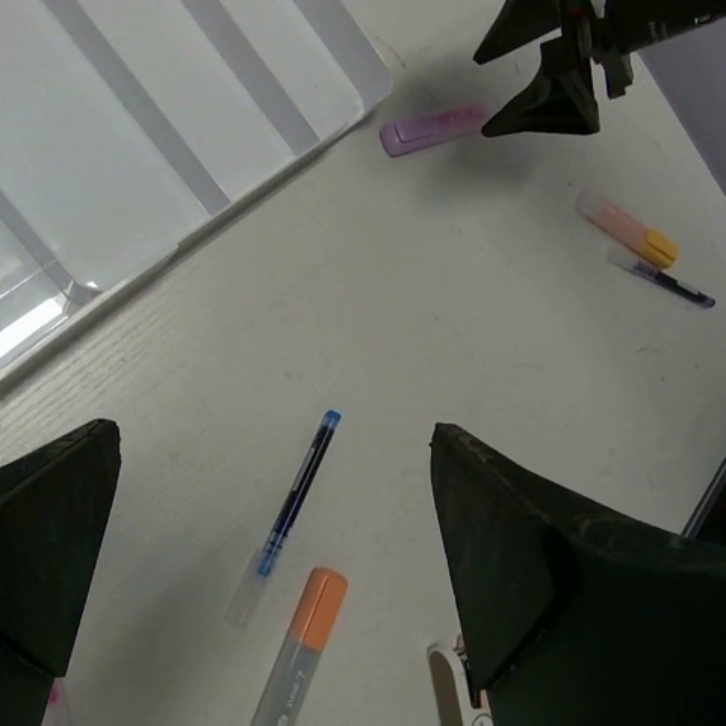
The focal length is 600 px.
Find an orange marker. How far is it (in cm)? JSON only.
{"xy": [295, 672], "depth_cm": 35.5}
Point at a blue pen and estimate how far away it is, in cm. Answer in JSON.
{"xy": [259, 573], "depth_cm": 35.6}
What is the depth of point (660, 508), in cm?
51.1
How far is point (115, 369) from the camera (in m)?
0.34
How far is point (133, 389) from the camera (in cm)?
34.3
